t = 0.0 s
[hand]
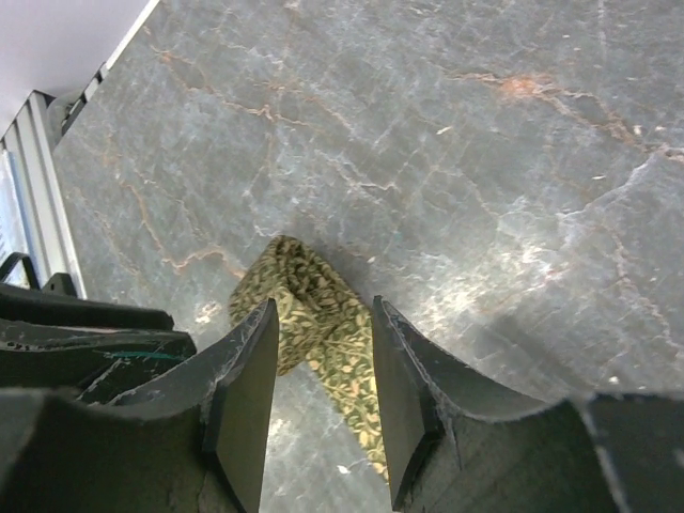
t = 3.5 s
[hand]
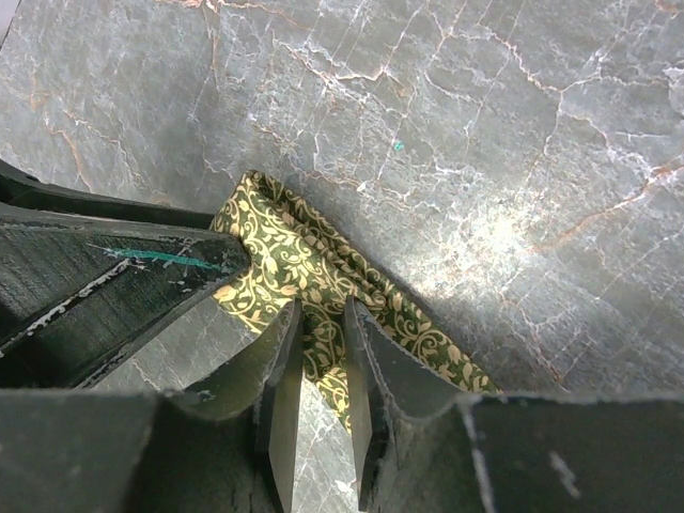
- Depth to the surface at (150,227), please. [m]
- 0.142m
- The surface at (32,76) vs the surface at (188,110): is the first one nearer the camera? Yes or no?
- No
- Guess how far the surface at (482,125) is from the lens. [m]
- 0.137m
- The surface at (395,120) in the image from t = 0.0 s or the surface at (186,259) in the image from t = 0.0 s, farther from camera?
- The surface at (186,259) in the image from t = 0.0 s
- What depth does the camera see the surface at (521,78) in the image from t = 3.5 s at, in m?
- 0.131m
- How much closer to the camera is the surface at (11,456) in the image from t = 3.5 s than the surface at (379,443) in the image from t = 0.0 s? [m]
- 0.188m
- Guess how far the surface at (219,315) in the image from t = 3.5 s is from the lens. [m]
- 0.201m
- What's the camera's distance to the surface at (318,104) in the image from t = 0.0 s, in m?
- 0.266m
